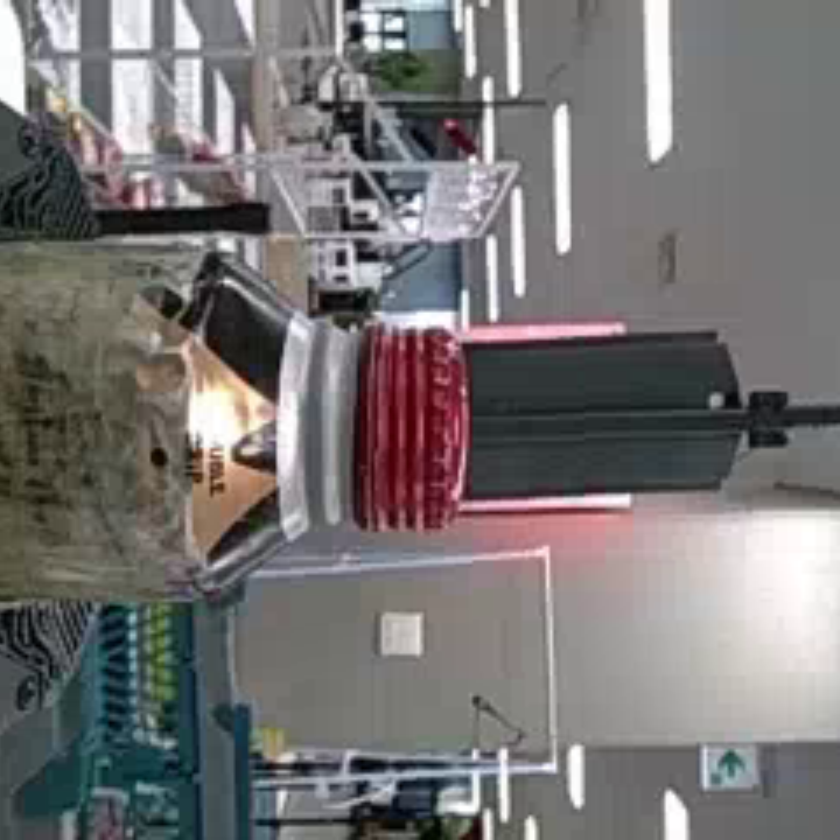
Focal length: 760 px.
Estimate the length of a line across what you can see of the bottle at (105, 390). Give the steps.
Physical size ≈ 6.5 cm
Edge pixels: (105, 243), (105, 600)
Size in pixels = 600 - 243 = 357 px
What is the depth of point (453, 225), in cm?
227.3
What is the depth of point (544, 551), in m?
2.218
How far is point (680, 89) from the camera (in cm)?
406.0
